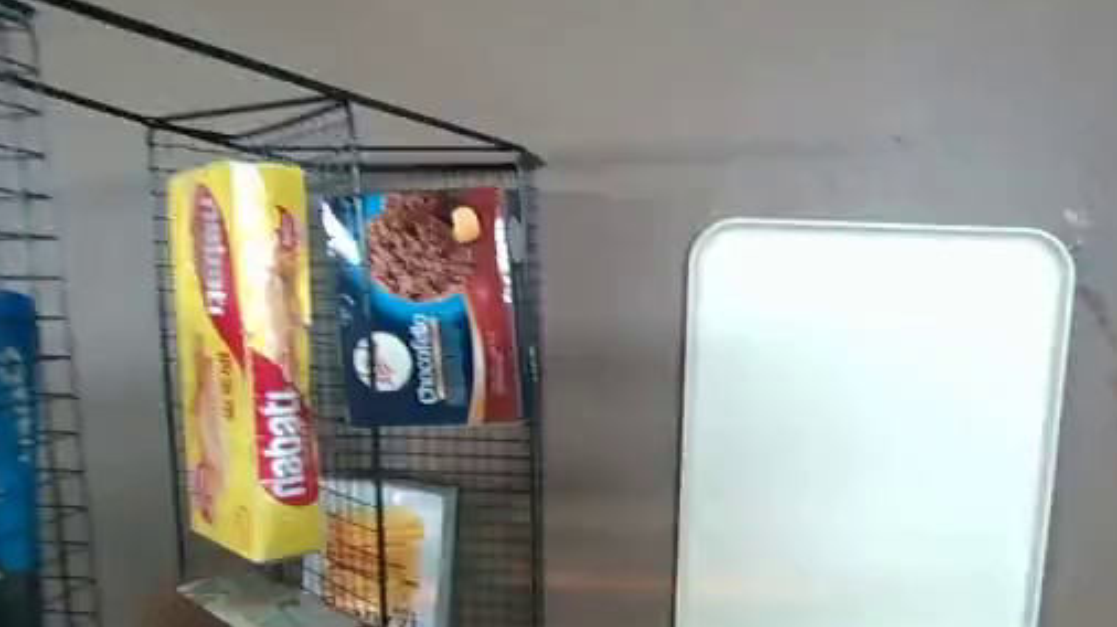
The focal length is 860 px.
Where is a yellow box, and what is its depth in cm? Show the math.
Location: (235, 213)
Opposite edges: (235, 161), (256, 560)
Size in the image = √((256 − 235)² + (560 − 161)²) = 400 px
Real size ≈ 19.4 cm
Distance = focal length × real size ÷ size in the image = 860 × 19.4 ÷ 400 = 41.7 cm
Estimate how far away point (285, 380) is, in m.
0.417
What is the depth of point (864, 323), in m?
0.606
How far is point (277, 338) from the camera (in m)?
0.414
